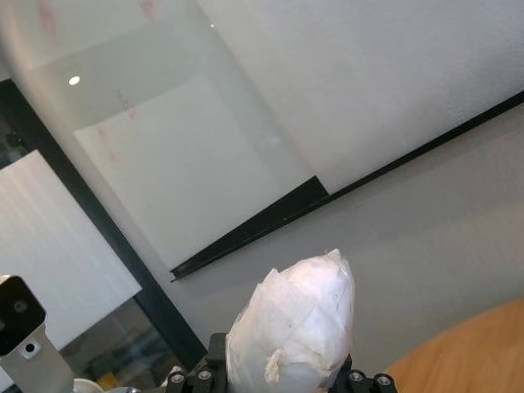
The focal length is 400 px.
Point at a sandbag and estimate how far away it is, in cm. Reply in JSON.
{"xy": [297, 313], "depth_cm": 13.3}
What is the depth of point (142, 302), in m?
2.280
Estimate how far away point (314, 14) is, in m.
0.551
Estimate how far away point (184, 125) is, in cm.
104.7
